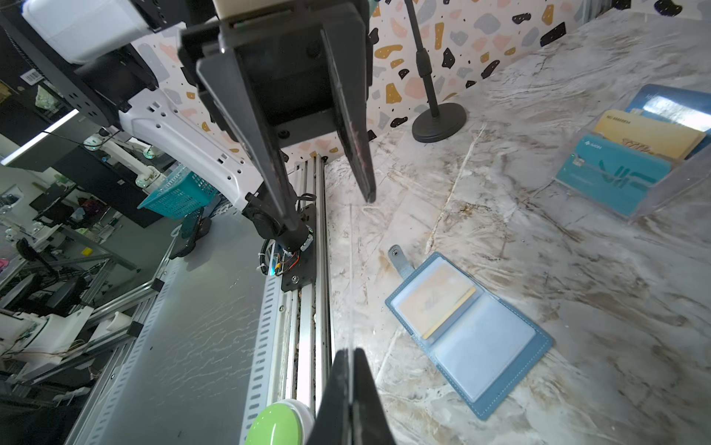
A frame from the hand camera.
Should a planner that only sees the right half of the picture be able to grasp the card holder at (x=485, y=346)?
yes
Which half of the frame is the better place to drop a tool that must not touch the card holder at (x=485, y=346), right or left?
left
